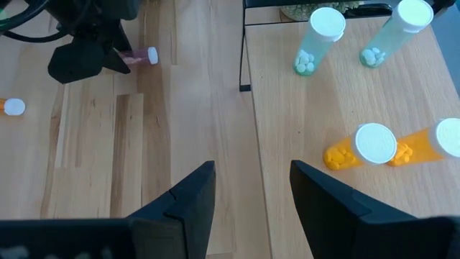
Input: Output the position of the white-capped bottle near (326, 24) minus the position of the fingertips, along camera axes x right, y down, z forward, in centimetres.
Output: [5.7, -9.6, 6.2]
